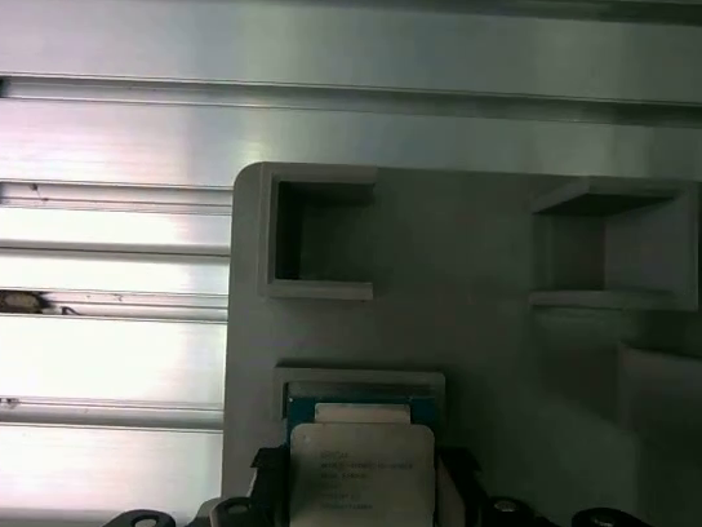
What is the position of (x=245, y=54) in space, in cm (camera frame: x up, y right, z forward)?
(7.8, -3.9, 18.9)

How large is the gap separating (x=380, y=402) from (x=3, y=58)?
184 millimetres

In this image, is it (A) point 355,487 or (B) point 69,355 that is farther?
(B) point 69,355

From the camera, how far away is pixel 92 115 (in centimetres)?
18.6

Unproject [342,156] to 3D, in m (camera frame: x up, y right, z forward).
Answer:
(0.039, -0.003, 0.189)

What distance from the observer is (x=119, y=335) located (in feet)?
0.601

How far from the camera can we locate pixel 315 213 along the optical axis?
0.598ft

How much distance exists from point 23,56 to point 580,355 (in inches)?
9.15

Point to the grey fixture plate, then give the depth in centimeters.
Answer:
(487,304), 18.4 centimeters

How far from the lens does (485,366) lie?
0.601 feet

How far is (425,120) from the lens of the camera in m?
0.192

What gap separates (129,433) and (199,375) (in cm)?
3.3

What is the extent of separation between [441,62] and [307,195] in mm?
77

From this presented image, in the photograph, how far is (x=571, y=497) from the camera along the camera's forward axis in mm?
184

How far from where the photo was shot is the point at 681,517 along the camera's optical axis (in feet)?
0.609

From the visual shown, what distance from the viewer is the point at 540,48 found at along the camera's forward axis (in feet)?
0.641

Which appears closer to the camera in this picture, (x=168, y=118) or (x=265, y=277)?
(x=265, y=277)
